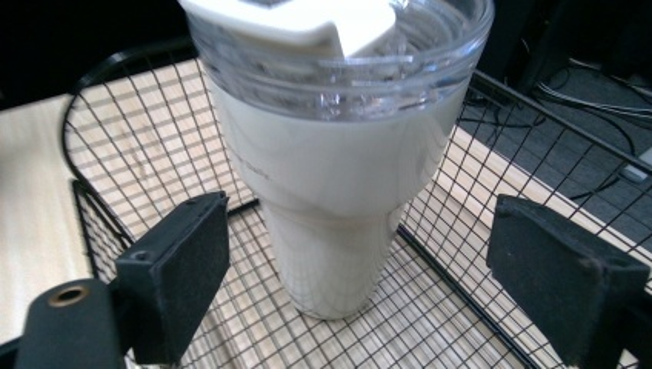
What depth would a depth sensor at the camera report for the spot at (363, 114)? (Unit: millimetres) Tell me briefly. Roughly 95 millimeters.
Find the tumbler and give the pixel. Not visible? Then just say "None". (339, 191)
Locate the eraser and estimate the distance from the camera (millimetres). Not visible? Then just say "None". None
Estimate the camera's range to the spot at (156, 335). (Unit: millimetres) Answer in a sentence. I'd estimate 65 millimeters.
